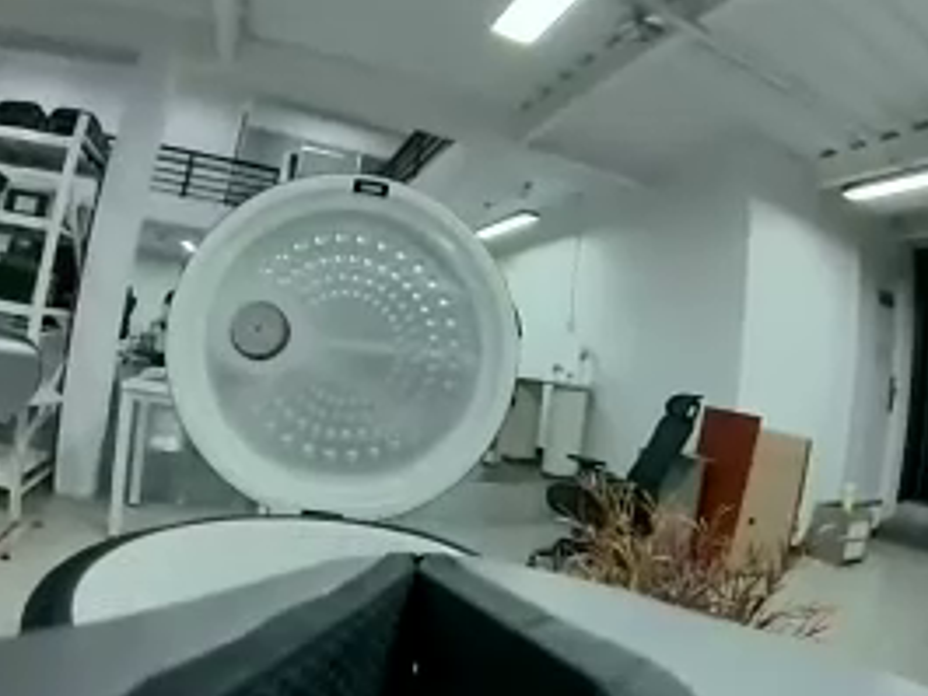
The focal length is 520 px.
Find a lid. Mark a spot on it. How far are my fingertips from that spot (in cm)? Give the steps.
Where the fingertips would meet: pixel (396, 547), depth ≈ 10.7 cm
Lid: pixel (341, 348), depth ≈ 40.0 cm
Ahead = object depth - fingertip depth = 40.0 - 10.7 = 29.3 cm
Right of the fingertips ≈ -6.0 cm
Down from the fingertips ≈ -1.6 cm
Distance = √(ahead² + right² + down²) = √(29.3² + (-6.0)² + (-1.6)²) = 30.0 cm
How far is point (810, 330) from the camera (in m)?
3.124
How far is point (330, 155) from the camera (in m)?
7.791
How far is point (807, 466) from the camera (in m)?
2.844
